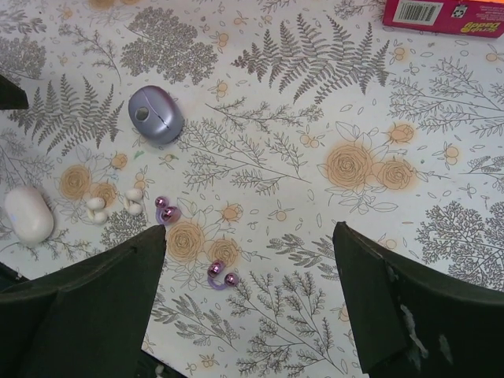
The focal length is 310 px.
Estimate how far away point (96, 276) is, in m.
0.085
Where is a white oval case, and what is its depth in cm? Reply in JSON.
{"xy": [29, 214], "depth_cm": 31.7}
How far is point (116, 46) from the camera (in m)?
0.365
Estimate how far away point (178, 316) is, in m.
0.290
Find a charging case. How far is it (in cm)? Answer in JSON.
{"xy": [155, 115], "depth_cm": 30.3}
